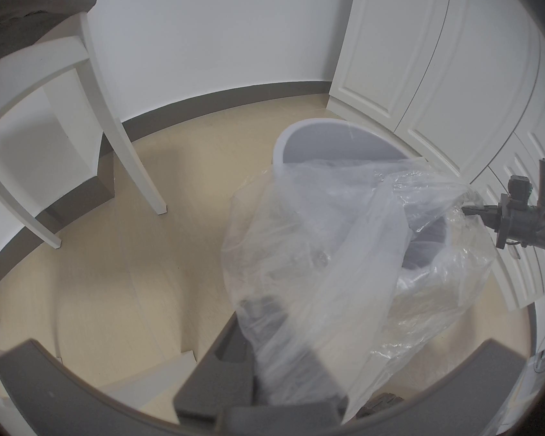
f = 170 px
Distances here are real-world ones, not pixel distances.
| the point at (200, 189) / the point at (215, 306) distance | 29.4 centimeters |
| the point at (171, 217)/the point at (215, 306) closer to camera | The point at (215, 306) |
| camera proximity the point at (180, 274) vs the point at (200, 189) | The point at (180, 274) |
